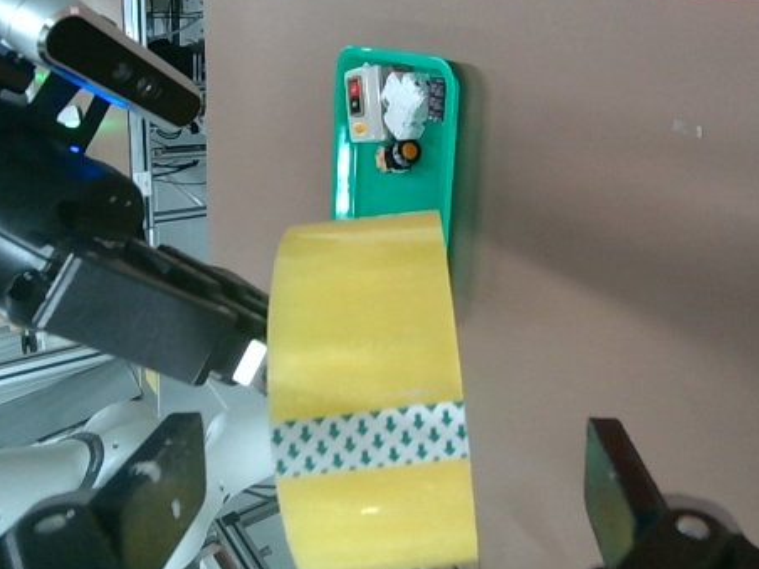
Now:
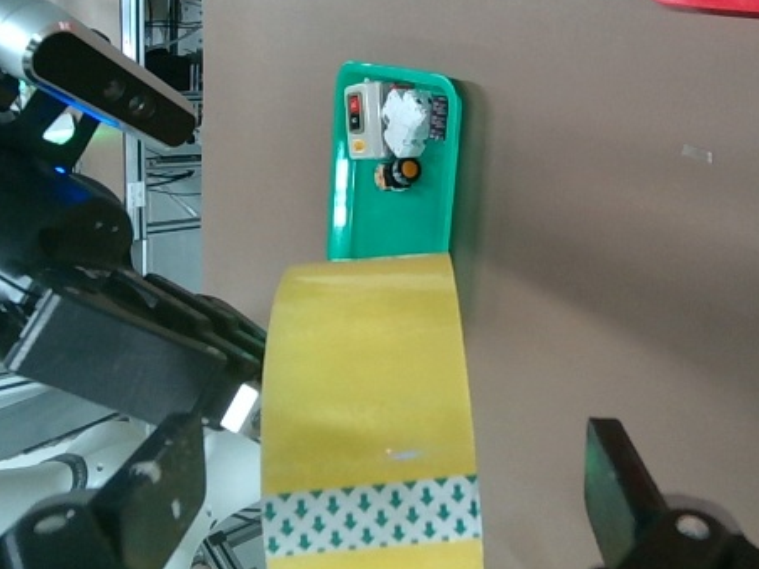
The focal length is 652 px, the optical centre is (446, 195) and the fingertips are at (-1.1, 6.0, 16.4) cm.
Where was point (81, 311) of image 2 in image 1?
[101, 273]
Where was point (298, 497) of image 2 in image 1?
[302, 424]
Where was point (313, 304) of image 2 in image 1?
[312, 257]
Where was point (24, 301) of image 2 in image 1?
[47, 268]
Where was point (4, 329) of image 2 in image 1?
[29, 297]
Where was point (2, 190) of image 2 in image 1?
[22, 168]
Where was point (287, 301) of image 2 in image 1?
[289, 254]
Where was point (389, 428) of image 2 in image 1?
[384, 362]
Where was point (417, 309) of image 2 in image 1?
[409, 259]
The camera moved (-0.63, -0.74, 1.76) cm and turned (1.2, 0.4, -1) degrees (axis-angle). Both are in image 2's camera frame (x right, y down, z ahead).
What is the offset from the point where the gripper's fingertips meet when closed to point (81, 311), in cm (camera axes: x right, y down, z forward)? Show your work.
In image 1: (101, 273)
Lens distortion: small
Corrected for the turn = (101, 273) rotated by (-1.2, -0.4, 1) degrees = (93, 281)
Shift in y = 281 - 311 = -30 px
Pixels from centre = 281 - 195 = 86 px
Depth = (focal length · move down - pixels from centre · move ahead) / shift = (652 · (-0.74) - 86 · 1.76) / (-30) = (-482.48 - 151.36) / (-30) = -633.84 / (-30) = 21.1 cm
Right of the camera = (x - centre x) · depth / focal length = (81 - 446) · 21.1 / 652 = -11.8 cm
Down from the camera = (y - centre y) · depth / focal length = (311 - 195) · 21.1 / 652 = 3.8 cm
Offset = (right, down, depth) - fingertips = (-11.8, 3.8, 21.1) - (-1.1, 6.0, 16.4) = (-10.7, -2.2, 4.7) cm
Would the fingertips close on that exact spot? no
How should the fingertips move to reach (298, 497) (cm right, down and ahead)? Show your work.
In image 1: (302, 424)
Lens distortion: small
Corrected for the turn = (302, 424) rotated by (-1.2, -0.4, 1) degrees = (292, 437)
Shift in y = 437 - 497 = -60 px
Pixels from centre = 437 - 195 = 242 px
Depth = (focal length · move down - pixels from centre · move ahead) / shift = (652 · (-0.74) - 242 · 1.76) / (-60) = (-482.48 - 425.92) / (-60) = -908.4 / (-60) = 15.1 cm
Right of the camera = (x - centre x) · depth / focal length = (298 - 446) · 15.1 / 652 = -3.4 cm
Down from the camera = (y - centre y) · depth / focal length = (497 - 195) · 15.1 / 652 = 7.0 cm
Offset = (right, down, depth) - fingertips = (-3.4, 7.0, 15.1) - (-1.1, 6.0, 16.4) = (-2.3, 1.0, -1.3) cm
Would the fingertips close on that exact spot? maybe
